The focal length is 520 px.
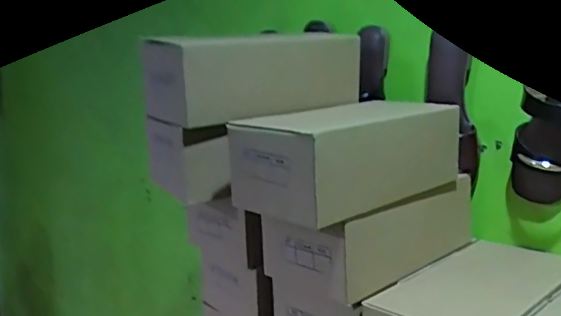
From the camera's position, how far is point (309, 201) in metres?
0.518

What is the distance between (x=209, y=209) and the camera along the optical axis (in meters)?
0.678

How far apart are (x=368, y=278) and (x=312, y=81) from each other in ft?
0.916

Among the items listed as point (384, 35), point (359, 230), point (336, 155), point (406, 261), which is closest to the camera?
point (336, 155)

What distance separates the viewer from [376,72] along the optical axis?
2.658 feet

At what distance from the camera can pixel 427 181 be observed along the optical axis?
0.640 m

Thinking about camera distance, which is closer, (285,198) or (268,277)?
(285,198)

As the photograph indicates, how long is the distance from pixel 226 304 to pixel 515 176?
441 millimetres

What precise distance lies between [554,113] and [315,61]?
0.991 ft

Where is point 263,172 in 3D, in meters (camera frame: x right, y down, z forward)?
(-0.018, 0.016, 0.557)

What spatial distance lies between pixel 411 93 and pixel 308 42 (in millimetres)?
241

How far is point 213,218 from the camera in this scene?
2.272 feet

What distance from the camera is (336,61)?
0.719 metres

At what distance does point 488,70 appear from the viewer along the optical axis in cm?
72.1

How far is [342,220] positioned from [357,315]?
0.117 metres

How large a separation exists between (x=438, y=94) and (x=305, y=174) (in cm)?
32.9

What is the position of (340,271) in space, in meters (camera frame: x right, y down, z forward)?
(0.064, 0.121, 0.559)

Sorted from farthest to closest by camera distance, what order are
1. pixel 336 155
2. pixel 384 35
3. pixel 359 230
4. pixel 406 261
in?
pixel 384 35 > pixel 406 261 > pixel 359 230 > pixel 336 155

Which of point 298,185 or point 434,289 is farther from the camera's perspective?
point 434,289

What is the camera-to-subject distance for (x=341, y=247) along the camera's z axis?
1.802 feet

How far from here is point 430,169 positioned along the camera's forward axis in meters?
0.636

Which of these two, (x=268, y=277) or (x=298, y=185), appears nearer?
(x=298, y=185)

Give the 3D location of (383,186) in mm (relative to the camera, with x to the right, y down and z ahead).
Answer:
(113, 31, 575)
